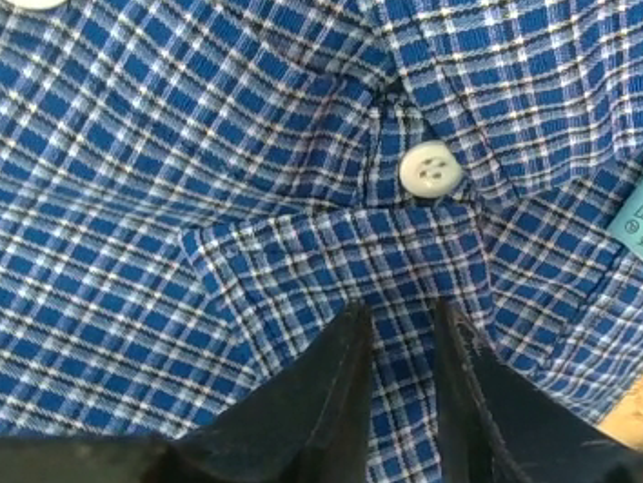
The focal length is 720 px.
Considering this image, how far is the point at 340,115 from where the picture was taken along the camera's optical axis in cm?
12.6

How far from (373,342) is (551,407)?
0.054 m

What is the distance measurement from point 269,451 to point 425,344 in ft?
0.232

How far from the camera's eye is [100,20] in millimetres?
118

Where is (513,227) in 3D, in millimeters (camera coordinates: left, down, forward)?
(-39, -3, 142)

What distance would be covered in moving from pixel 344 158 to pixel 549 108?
1.49 inches

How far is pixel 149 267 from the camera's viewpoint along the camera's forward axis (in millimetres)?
142

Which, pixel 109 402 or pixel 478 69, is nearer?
pixel 478 69

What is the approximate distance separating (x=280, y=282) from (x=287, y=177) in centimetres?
2.1

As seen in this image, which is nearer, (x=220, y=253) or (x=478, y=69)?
(x=478, y=69)

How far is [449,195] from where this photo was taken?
13.5cm

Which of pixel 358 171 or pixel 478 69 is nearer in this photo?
pixel 478 69

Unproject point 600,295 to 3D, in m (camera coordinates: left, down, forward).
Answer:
(-0.060, 0.012, 0.148)

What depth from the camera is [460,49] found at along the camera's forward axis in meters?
0.110

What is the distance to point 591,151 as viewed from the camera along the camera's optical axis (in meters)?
0.126

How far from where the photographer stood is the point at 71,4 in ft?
0.383

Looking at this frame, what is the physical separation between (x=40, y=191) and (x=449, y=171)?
7.3 centimetres

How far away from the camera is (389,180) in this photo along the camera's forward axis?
0.439 feet

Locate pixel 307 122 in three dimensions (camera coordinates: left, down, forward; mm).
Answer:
(2, -21, 125)

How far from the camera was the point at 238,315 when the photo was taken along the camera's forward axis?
0.141 m

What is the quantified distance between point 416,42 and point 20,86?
2.56 inches
